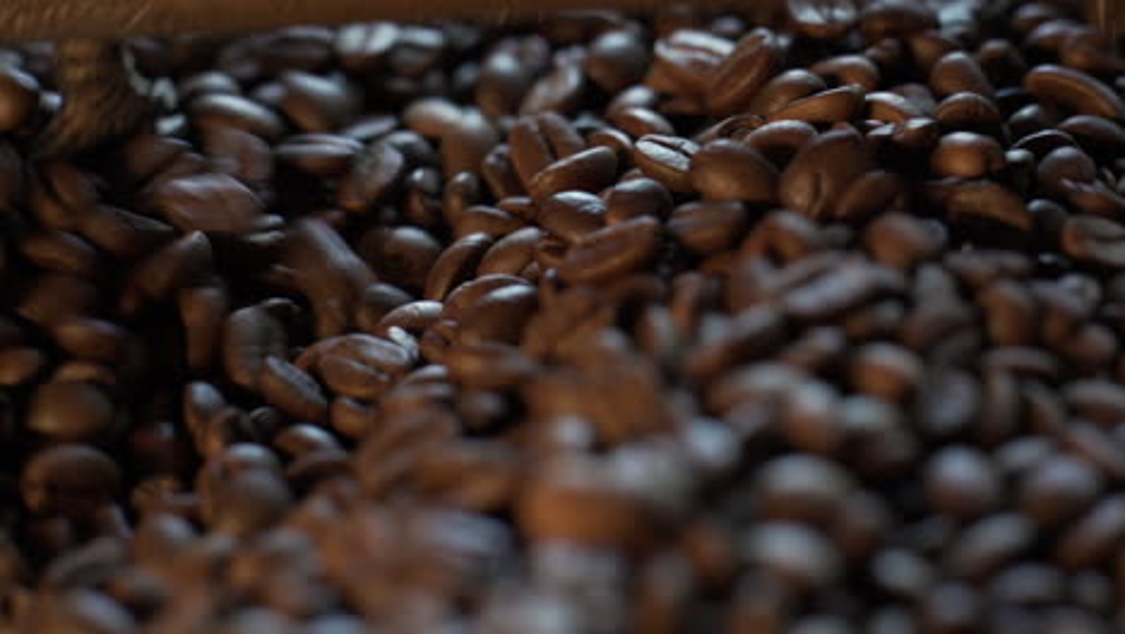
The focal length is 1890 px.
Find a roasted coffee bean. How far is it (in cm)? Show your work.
Position in the image: (207, 205)
Opposite edges: (150, 198), (260, 210)
Size in the image = √((260 − 150)² + (210 − 198)²) = 111 px
Actual size ≈ 1.1 cm
Depth = focal length × actual size / size in the image = 1890 × 1.1 / 111 = 18.7 cm
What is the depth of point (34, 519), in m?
0.17
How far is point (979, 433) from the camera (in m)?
0.16
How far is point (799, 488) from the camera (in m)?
0.15
